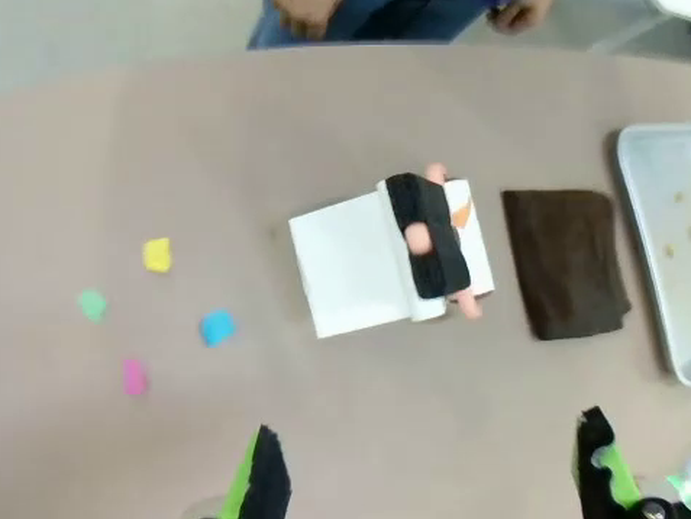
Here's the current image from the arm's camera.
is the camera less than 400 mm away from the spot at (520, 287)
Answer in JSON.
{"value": false}
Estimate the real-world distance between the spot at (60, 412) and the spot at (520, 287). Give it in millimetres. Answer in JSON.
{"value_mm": 444}
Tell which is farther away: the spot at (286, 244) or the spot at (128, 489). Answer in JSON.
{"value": "spot at (286, 244)"}
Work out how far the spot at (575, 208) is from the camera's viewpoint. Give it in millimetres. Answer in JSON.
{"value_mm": 564}
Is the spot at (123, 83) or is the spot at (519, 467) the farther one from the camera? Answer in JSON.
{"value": "spot at (519, 467)"}
